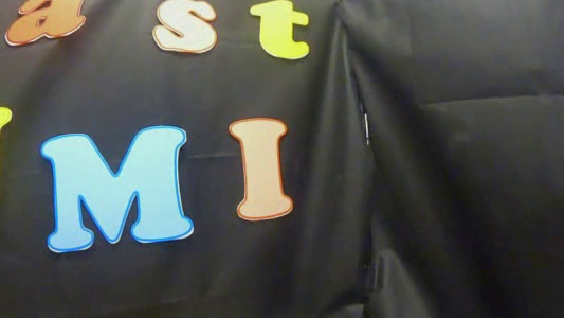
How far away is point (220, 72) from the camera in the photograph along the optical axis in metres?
0.95

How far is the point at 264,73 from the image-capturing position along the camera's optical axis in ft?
3.36

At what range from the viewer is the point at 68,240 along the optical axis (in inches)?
25.94

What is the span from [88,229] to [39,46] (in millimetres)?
596

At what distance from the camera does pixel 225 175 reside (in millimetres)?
890

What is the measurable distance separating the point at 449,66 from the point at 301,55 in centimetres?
49.0

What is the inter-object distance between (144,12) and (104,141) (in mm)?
473

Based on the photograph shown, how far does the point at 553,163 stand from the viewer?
22.62 inches

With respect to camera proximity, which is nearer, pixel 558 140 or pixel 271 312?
pixel 558 140

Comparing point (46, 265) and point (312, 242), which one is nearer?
point (46, 265)

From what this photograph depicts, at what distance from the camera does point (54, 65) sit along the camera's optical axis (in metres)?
0.72

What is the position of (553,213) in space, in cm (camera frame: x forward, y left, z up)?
(55.8, -59.9, -8.9)

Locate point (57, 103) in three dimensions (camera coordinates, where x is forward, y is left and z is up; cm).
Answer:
(70.8, 55.2, 19.6)

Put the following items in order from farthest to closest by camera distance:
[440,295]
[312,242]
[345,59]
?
[345,59]
[312,242]
[440,295]

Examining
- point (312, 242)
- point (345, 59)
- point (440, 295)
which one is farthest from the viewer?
point (345, 59)

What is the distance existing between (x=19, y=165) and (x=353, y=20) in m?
1.23

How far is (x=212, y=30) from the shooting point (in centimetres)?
97.2

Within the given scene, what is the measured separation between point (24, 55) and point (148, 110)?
1.396 feet

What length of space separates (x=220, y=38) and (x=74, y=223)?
0.71 meters

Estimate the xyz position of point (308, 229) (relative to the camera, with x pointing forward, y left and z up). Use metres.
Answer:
(0.972, -0.079, -0.233)

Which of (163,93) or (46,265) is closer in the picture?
(46,265)

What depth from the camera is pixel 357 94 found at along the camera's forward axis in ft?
3.79

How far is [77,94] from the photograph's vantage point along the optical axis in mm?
738
